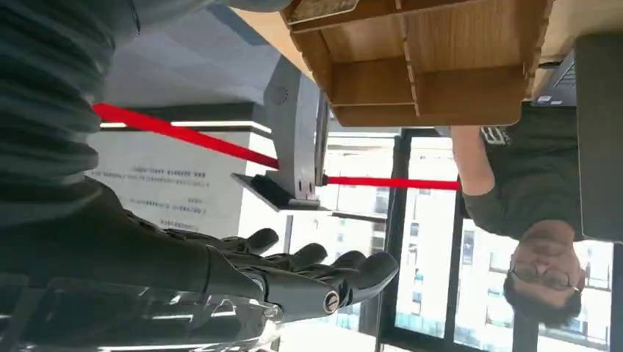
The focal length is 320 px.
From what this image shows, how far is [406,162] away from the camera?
354.2cm

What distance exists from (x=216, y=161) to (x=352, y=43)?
10.436 ft

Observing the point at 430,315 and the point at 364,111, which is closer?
the point at 364,111

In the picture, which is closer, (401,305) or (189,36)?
(189,36)

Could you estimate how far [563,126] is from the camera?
804 millimetres

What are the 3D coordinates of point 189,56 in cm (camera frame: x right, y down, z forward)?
(-92.6, -92.1, 237.9)

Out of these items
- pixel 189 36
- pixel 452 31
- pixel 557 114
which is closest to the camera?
pixel 452 31

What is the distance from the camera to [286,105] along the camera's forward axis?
1447mm

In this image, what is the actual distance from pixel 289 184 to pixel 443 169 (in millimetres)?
2607

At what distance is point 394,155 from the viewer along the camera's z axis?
359.0 cm

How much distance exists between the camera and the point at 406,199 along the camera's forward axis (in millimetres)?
3390

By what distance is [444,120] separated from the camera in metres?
0.332

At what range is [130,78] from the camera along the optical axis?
116.54 inches

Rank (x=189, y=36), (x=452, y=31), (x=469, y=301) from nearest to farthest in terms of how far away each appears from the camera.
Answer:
(x=452, y=31), (x=189, y=36), (x=469, y=301)

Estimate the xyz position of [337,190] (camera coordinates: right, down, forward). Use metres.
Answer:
(0.293, 0.140, 3.696)

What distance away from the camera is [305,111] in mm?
1486

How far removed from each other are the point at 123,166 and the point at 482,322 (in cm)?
423.8

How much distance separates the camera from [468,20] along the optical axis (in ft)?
0.923

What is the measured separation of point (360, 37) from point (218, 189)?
314.0cm

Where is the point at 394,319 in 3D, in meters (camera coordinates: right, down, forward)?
(0.850, 1.456, 3.257)

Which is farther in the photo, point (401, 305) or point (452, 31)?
point (401, 305)

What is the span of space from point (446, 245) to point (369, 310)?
1053 millimetres

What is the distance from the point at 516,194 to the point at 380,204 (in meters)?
2.676
